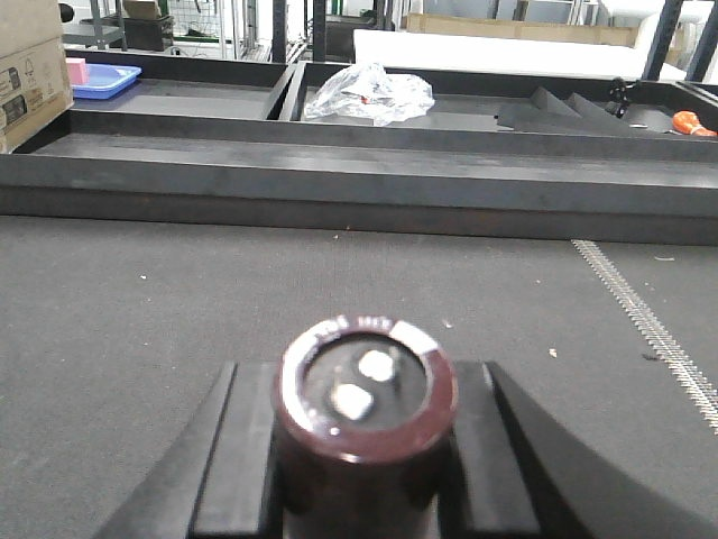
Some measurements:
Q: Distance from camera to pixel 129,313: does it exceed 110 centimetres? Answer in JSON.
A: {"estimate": false}
